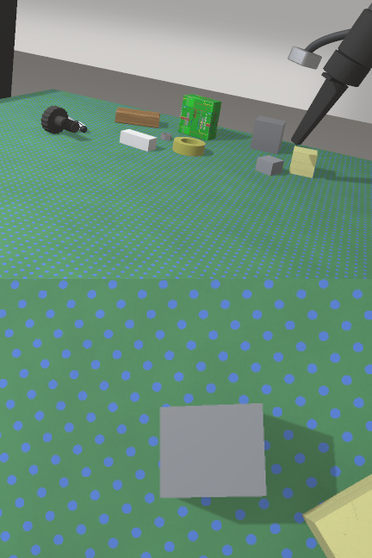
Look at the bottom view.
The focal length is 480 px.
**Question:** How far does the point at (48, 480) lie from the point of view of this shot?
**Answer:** About 7.6 inches.

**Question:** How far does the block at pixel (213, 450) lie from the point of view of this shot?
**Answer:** About 6.4 inches.

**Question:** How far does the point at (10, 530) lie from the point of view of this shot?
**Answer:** About 7.6 inches.

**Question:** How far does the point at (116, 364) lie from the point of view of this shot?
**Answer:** About 7.7 inches.

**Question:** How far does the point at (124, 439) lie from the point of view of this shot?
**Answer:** About 7.5 inches.

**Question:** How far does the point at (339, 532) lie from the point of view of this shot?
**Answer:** About 5.4 inches.

